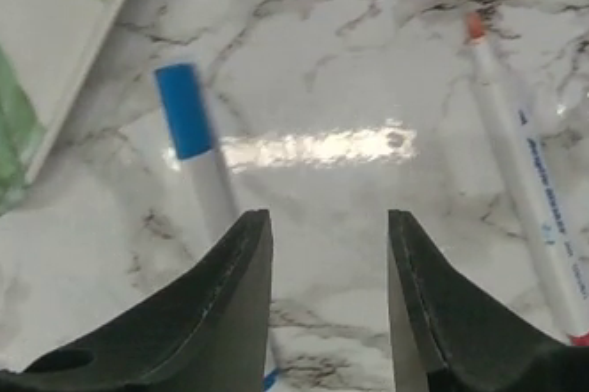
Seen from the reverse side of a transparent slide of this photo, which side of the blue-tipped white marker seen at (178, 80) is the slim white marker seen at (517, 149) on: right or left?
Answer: left
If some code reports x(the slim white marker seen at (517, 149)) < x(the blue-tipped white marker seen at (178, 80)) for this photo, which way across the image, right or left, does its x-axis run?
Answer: left
